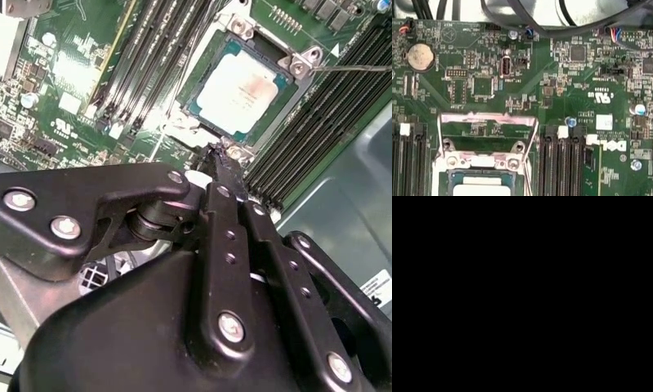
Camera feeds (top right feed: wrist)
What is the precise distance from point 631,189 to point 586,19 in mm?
141

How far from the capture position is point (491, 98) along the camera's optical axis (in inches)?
9.67

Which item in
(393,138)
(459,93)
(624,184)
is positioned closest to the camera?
(393,138)

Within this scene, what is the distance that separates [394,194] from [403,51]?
4.31 inches

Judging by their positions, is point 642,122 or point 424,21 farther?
point 642,122

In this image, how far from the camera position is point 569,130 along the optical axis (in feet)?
0.801

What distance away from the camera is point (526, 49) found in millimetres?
250

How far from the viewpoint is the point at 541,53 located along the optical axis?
9.94 inches

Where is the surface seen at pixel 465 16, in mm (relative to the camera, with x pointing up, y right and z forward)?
(67, -47, 255)

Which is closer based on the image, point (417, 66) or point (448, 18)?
point (417, 66)

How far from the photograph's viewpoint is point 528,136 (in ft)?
0.815

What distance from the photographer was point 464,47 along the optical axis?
24.3 centimetres

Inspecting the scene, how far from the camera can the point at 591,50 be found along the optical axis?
259 mm

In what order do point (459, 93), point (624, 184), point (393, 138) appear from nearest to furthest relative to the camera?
point (393, 138) < point (459, 93) < point (624, 184)

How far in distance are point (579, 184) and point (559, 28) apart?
0.124 m

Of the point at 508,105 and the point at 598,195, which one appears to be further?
the point at 508,105

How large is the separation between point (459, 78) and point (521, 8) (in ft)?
0.254

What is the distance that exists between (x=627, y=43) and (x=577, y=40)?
40 millimetres

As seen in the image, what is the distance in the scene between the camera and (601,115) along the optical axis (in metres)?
0.259

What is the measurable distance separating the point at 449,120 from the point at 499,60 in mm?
60

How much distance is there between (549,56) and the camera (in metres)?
0.253

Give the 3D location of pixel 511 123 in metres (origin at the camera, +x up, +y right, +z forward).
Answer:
(-0.020, -0.010, 0.248)

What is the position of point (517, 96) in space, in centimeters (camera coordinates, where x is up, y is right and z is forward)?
(0.2, -0.5, 24.9)
